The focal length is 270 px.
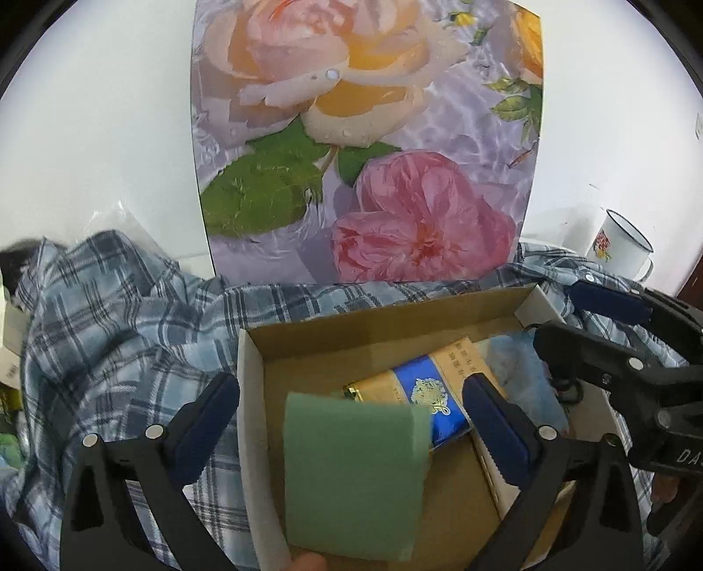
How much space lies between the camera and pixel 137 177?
0.181 meters

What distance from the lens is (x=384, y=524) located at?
9.1 centimetres

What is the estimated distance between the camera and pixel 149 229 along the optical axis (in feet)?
0.728

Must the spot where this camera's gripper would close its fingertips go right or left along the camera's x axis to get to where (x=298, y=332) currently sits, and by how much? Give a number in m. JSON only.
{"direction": "left", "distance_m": 0.033}

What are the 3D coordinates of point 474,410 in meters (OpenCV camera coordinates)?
(0.049, 0.046, 0.093)

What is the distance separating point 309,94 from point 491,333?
9.11 inches

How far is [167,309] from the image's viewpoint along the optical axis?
0.174 metres

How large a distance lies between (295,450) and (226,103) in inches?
8.74

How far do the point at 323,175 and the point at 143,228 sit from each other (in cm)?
20.7

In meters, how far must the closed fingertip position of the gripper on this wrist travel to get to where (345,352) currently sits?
0.056

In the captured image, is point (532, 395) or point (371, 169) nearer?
point (532, 395)

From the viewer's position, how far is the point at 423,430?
107 mm

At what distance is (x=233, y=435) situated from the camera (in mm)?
144

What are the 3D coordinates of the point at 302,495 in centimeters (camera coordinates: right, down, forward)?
(-2.3, 9.5, 10.1)

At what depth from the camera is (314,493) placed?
0.101 m

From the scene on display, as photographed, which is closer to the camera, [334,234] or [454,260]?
[334,234]

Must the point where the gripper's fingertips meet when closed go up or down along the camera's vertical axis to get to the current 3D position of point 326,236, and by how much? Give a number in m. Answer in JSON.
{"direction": "up", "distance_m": 0.082}

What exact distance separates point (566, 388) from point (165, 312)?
1.029ft

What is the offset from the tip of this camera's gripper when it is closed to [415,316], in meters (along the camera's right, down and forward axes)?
(0.044, -0.021, 0.051)

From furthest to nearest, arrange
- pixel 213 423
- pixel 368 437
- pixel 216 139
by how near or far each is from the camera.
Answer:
pixel 216 139 → pixel 368 437 → pixel 213 423

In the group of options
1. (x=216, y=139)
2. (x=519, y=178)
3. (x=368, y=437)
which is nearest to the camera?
(x=368, y=437)

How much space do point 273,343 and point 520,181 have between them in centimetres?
24.6

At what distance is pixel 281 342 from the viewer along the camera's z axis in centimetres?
16.8

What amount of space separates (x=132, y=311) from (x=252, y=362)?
4.77 inches

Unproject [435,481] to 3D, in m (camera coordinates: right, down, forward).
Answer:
(0.051, 0.112, 0.129)

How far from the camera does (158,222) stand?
0.723 ft

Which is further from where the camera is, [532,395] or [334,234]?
[334,234]
